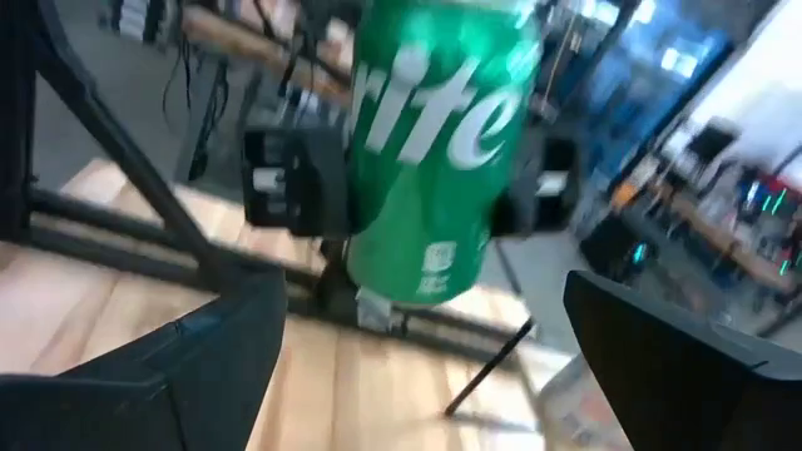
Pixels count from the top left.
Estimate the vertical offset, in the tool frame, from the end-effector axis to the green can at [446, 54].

Up by 6.0 centimeters

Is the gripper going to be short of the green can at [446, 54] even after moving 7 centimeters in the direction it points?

No

